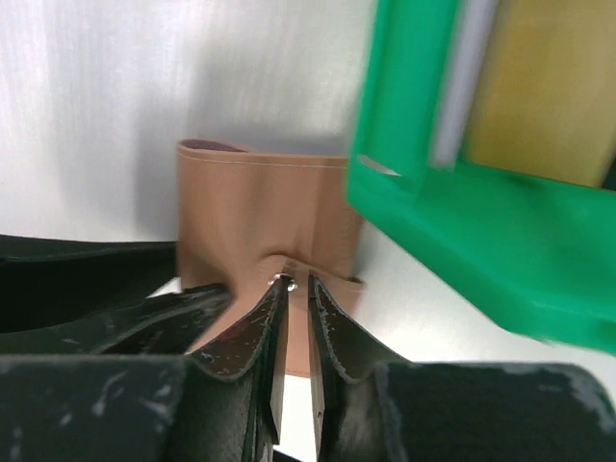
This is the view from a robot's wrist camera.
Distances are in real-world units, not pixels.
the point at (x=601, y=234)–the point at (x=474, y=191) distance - 1.2 inches
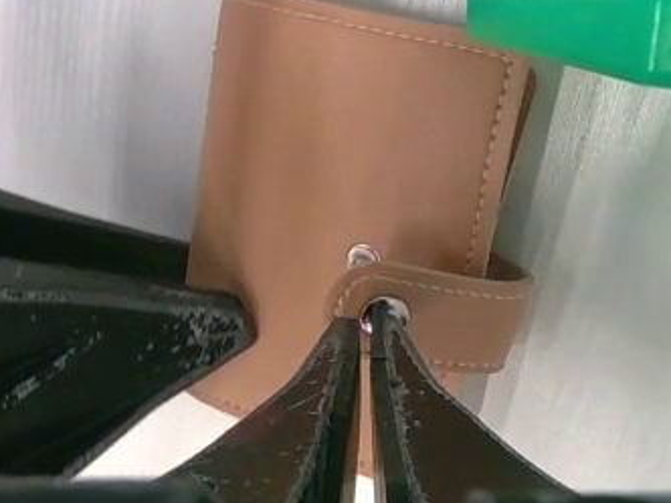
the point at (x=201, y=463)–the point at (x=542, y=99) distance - 4.4 inches
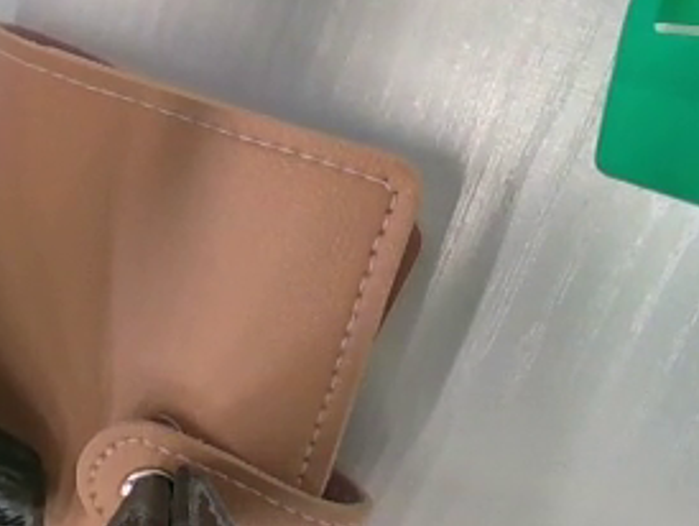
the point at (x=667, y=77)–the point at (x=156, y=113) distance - 2.7 inches
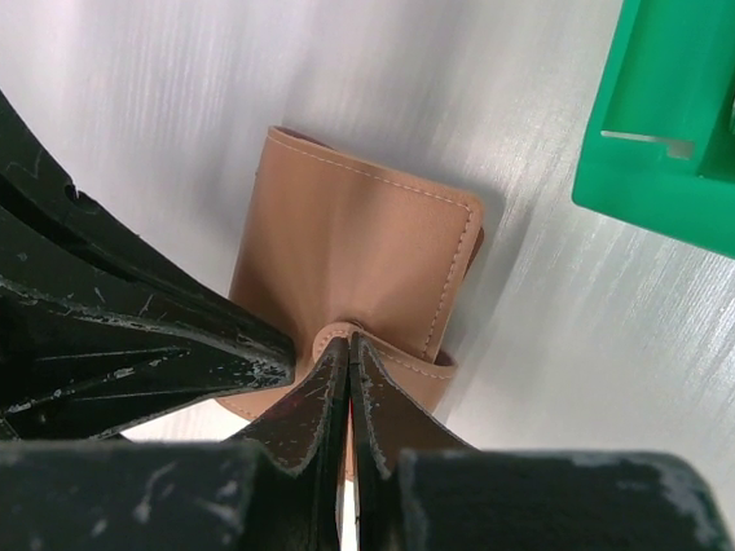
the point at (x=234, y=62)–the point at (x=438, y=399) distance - 5.4 inches
